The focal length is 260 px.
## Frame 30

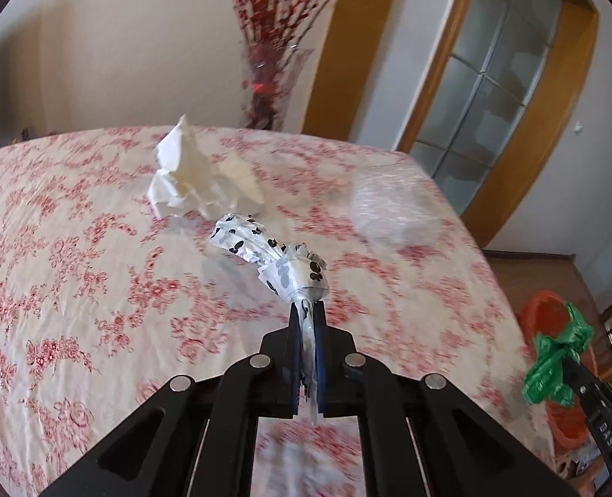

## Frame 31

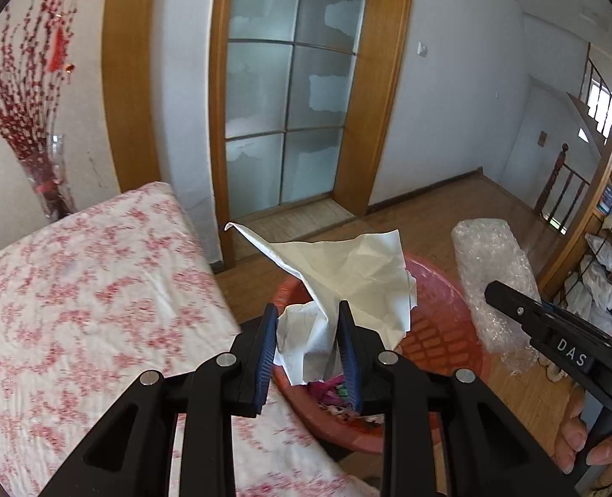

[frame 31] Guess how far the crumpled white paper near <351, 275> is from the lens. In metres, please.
0.135
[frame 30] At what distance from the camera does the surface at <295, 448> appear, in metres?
0.118
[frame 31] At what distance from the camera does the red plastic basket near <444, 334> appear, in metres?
0.341
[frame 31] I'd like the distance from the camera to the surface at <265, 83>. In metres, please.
1.089
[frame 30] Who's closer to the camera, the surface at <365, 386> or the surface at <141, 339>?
surface at <365, 386>
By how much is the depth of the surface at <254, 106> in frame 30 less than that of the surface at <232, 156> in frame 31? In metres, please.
0.823
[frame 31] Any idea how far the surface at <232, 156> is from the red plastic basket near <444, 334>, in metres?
1.252
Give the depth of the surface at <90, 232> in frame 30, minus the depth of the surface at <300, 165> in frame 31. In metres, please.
-1.401
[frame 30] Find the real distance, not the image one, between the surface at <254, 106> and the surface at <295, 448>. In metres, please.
0.506
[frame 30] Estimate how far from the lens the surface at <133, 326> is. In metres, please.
0.143
